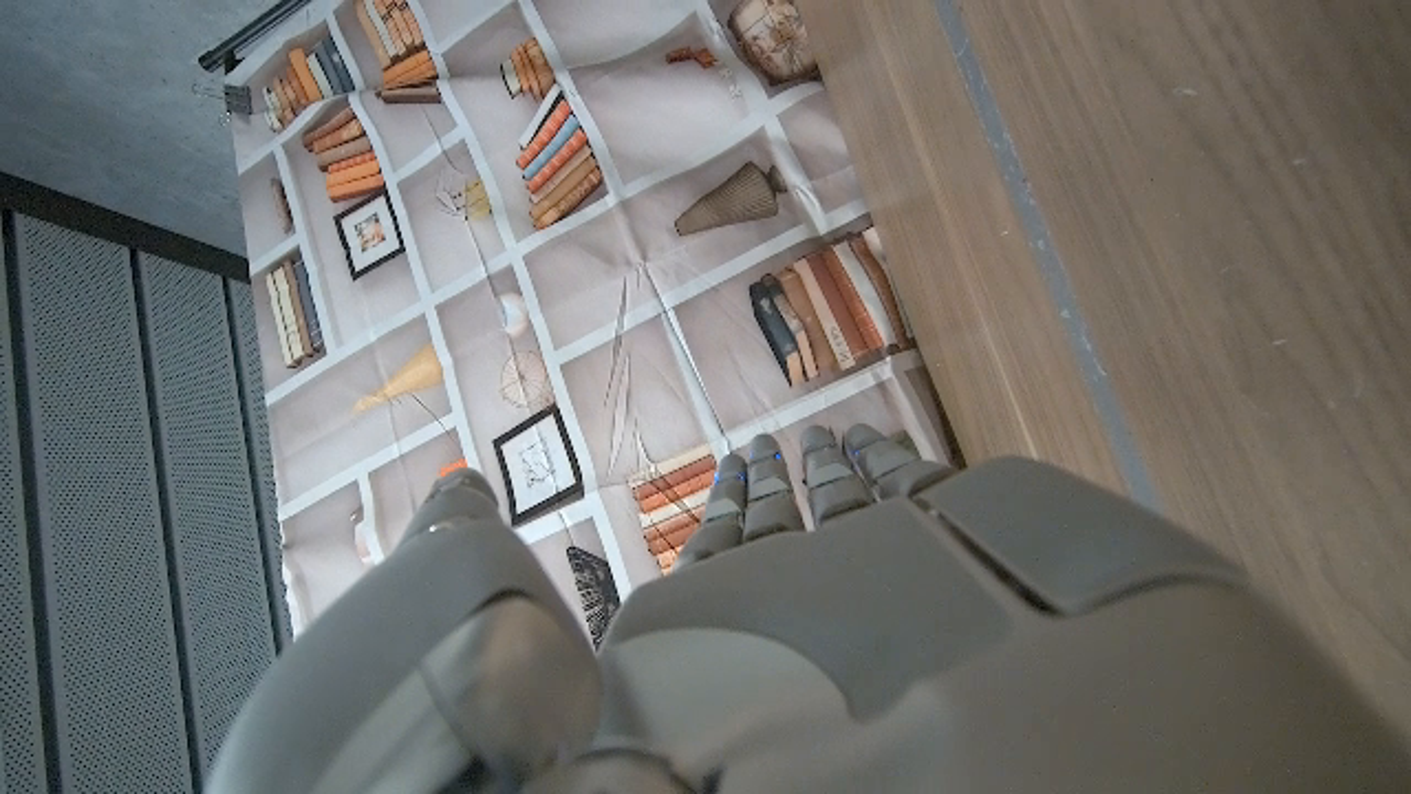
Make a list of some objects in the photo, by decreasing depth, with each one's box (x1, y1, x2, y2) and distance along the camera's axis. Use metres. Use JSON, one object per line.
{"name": "grey perforated panel", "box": [227, 280, 291, 648], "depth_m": 1.339}
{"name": "grey perforated panel", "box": [139, 254, 276, 770], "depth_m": 1.113}
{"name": "black metal rod", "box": [198, 0, 311, 73], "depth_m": 0.821}
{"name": "bookshelf print backdrop", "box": [227, 0, 944, 624], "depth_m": 0.669}

